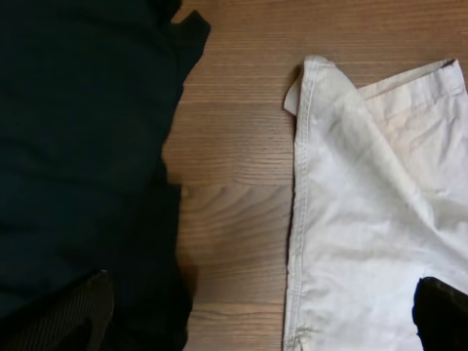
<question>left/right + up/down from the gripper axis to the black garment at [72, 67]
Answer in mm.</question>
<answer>It's 189 mm to the left and 33 mm up.</answer>
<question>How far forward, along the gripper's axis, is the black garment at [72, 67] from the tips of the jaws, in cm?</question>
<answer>Roughly 25.2 cm ahead of the tips.</answer>
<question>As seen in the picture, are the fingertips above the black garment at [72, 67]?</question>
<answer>No.</answer>
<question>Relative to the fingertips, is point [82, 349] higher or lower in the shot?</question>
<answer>In the shot, point [82, 349] appears lower than the fingertips.</answer>
